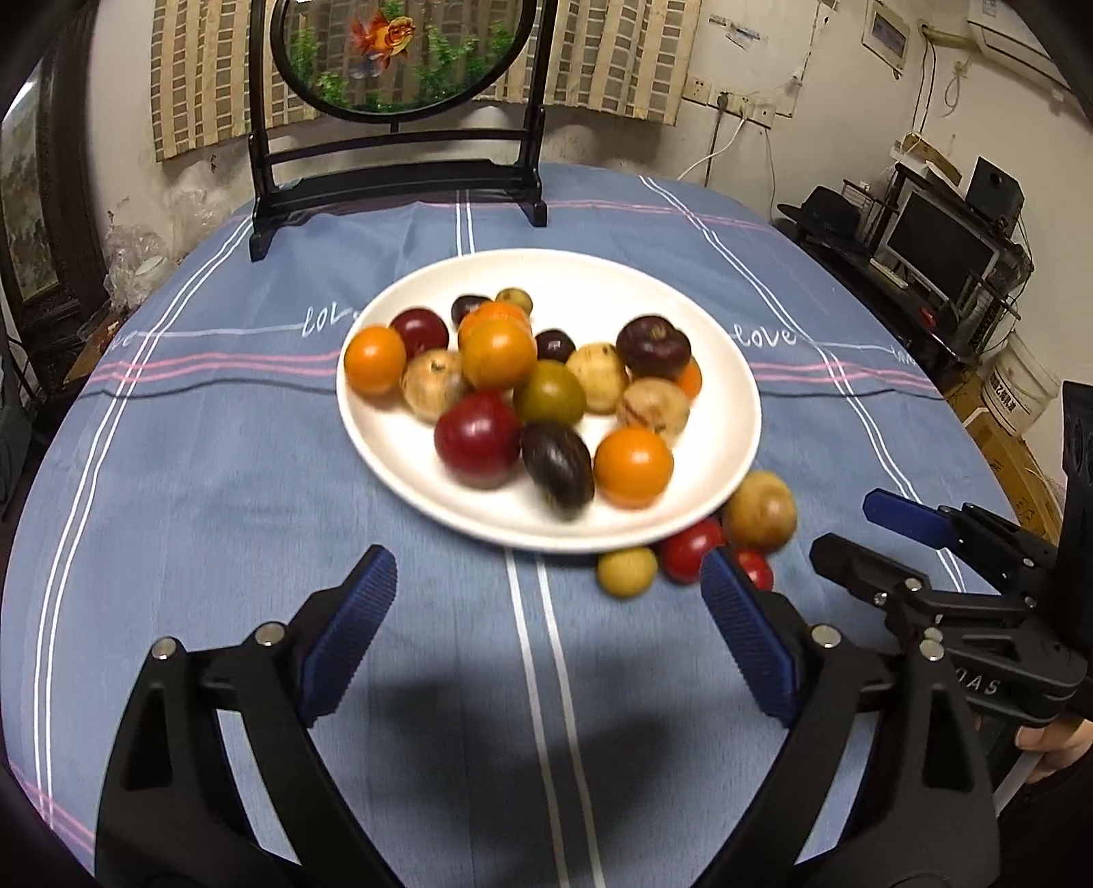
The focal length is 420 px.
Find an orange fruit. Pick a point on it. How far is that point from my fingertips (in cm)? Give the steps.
Where the fingertips would meet: pixel (545, 542), depth ≈ 13.1 cm
Orange fruit: pixel (632, 466), depth ≈ 18.8 cm
Forward = object depth − fingertip depth = 18.8 − 13.1 = 5.7 cm
Right of the fingertips ≈ 3.9 cm
Down from the fingertips ≈ -2.0 cm
Distance = √(forward² + right² + down²) = √(5.7² + 3.9² + (-2.0)²) = 7.2 cm
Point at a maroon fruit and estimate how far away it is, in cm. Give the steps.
Location: (476, 439)
Opposite edges: (454, 406), (508, 476)
Apparent size = √((508 − 454)² + (476 − 406)²) = 88 px
Real size ≈ 4.1 cm
Distance from the camera = focal length × real size / apparent size = 420 × 4.1 / 88 = 19.6 cm
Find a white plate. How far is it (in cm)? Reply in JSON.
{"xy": [586, 297], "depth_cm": 32.1}
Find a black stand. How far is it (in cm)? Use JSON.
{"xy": [518, 180], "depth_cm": 46.7}
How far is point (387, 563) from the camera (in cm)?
10.8
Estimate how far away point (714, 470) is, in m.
0.214
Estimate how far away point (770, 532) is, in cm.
17.3
